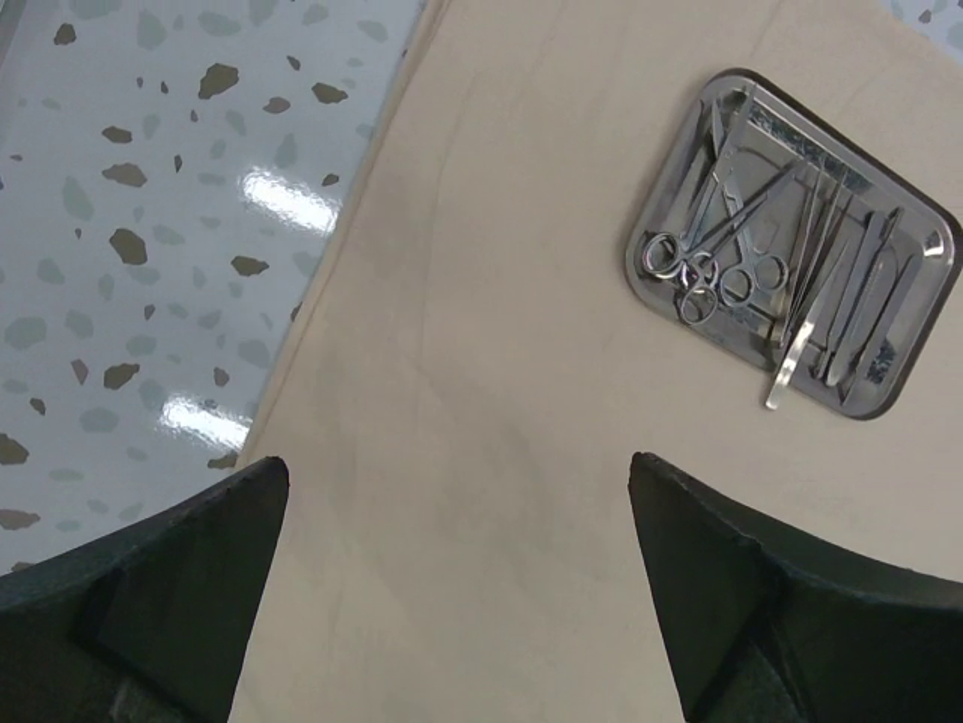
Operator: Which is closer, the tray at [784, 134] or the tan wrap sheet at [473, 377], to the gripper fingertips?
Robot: the tan wrap sheet
